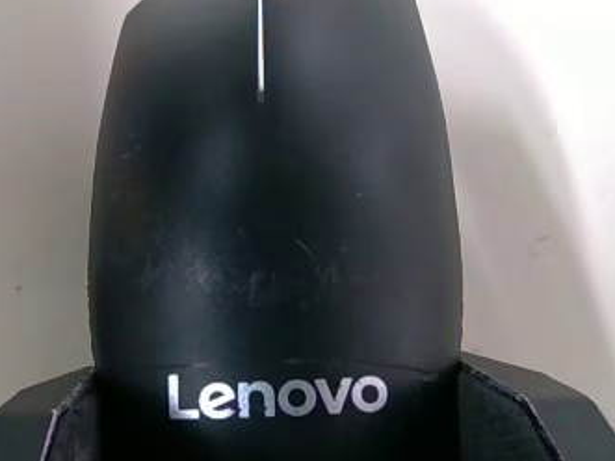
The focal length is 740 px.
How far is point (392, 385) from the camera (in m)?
0.085
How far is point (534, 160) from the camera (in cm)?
15.6
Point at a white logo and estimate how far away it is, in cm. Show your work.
Location: (298, 396)
Opposite edges: (168, 396), (387, 396)
Size in pixels = 387 - 168 = 219 px
True size ≈ 2.6 cm
Distance from the camera = focal length * true size / size in pixels = 740 * 2.6 / 219 = 8.8 cm
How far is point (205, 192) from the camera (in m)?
0.090
